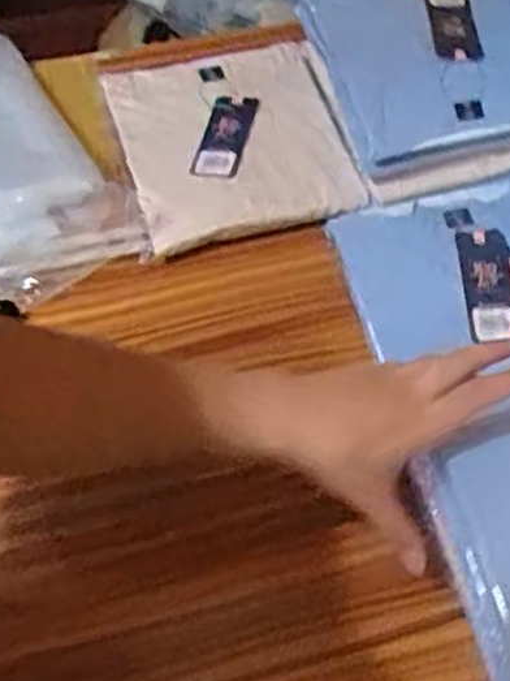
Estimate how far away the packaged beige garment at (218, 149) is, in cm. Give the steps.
Endpoints: (127, 166), (331, 118)
Physical span ≈ 20.4 cm
Apparent span = √((331 - 127)² + (166 - 118)²) = 210 px
Focal length ≈ 850 px
Depth = focal length · physical span / apparent span = 850 · 20.4 / 210 = 82.6 cm
